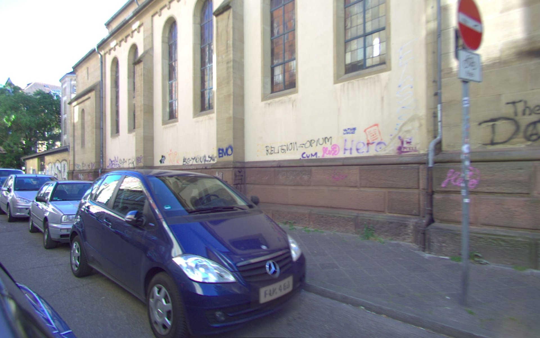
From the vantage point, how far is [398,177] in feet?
18.4

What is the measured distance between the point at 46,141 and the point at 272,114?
48653 millimetres

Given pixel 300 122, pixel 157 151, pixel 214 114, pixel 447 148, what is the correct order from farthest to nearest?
1. pixel 157 151
2. pixel 214 114
3. pixel 300 122
4. pixel 447 148

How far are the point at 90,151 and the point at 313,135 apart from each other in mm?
15956

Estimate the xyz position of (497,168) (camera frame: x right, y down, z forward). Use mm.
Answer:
(3503, 12, 4236)

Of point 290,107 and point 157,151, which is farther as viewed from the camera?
point 157,151

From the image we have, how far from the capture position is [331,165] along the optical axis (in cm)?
669

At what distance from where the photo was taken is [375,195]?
19.5 ft

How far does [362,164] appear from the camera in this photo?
20.4ft

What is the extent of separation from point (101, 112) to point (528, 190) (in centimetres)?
1903

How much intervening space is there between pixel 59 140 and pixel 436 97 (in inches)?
2099

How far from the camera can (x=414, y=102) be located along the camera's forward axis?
5.57m

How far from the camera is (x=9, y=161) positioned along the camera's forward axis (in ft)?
117

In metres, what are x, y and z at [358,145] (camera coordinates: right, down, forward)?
(2.09, -0.50, 6.34)

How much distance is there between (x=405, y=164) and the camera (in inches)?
221

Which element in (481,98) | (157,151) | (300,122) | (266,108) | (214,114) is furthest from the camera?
(157,151)

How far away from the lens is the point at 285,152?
771cm

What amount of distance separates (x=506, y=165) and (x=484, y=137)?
53cm

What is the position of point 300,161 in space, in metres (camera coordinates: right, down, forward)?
(0.91, -0.17, 7.34)

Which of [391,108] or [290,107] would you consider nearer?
[391,108]

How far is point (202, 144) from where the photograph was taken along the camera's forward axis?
10.3m

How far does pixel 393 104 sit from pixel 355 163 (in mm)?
1427

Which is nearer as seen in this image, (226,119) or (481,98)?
(481,98)
